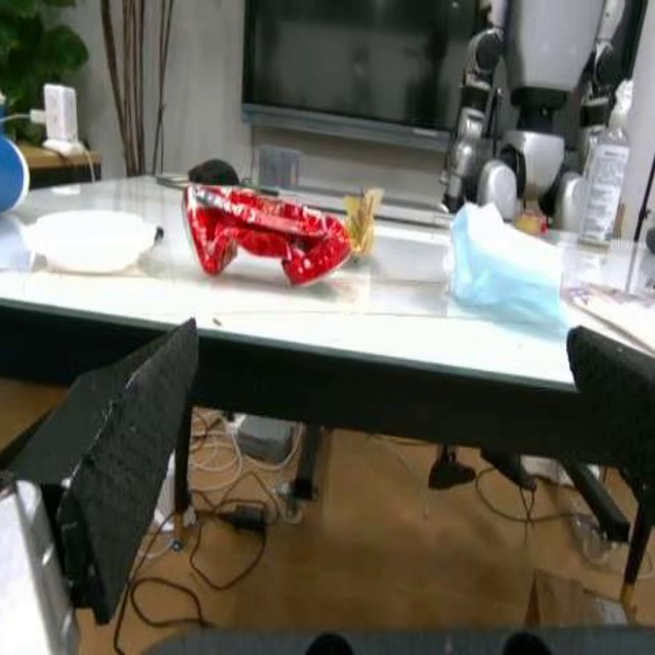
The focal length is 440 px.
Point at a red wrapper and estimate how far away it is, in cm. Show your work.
Position in the image: (262, 232)
Edges: (189, 226), (351, 248)
Apparent span = sqrt((351 - 189)^2 + (248 - 226)^2) = 163 px
Real span ≈ 12.0 cm
Distance = focal length * real span / apparent span = 440 * 12.0 / 163 = 32.4 cm
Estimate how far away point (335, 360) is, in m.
0.265
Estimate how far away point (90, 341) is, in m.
0.272
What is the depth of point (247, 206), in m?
0.335
